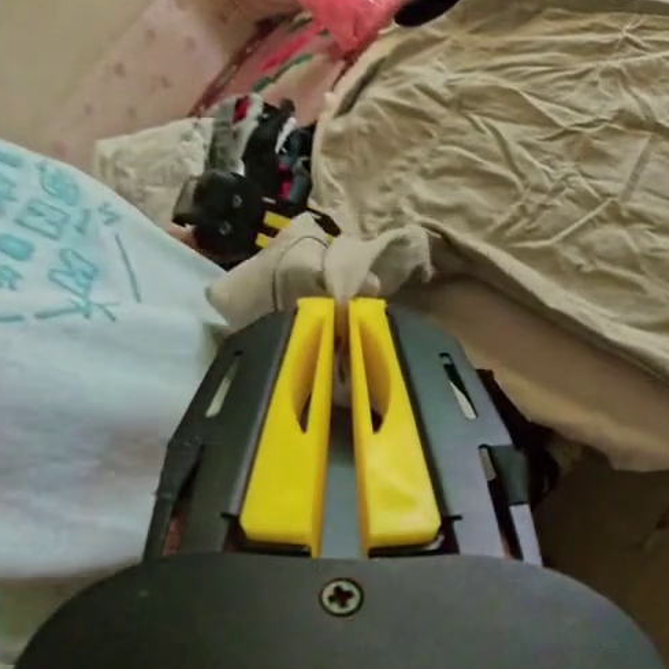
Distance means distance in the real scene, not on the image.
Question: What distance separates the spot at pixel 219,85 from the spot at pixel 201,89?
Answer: about 10.0 inches

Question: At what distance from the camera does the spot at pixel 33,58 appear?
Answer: about 55.2 inches

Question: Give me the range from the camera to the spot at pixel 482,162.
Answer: about 17.3 inches

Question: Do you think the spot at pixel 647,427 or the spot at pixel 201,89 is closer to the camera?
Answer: the spot at pixel 647,427

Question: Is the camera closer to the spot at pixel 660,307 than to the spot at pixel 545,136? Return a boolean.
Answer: true

